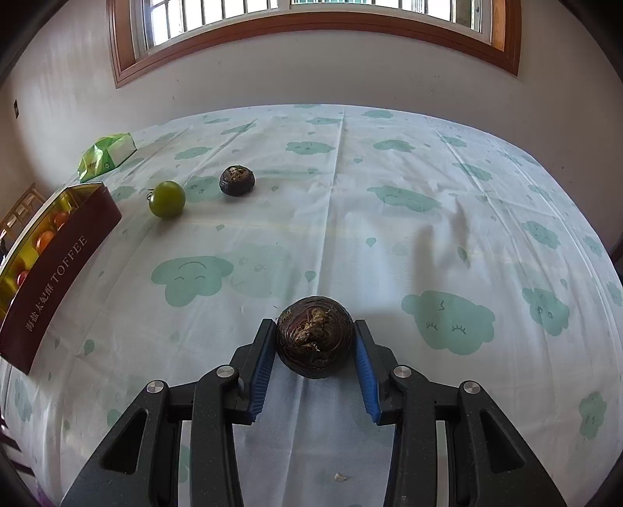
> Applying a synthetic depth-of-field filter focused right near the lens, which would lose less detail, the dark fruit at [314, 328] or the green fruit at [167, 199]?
The dark fruit.
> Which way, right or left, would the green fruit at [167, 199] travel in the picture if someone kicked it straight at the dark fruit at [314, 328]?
Right.
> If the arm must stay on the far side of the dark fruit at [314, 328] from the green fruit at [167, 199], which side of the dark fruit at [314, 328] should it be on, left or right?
Right.
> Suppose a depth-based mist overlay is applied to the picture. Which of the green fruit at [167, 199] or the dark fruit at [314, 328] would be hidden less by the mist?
The dark fruit.
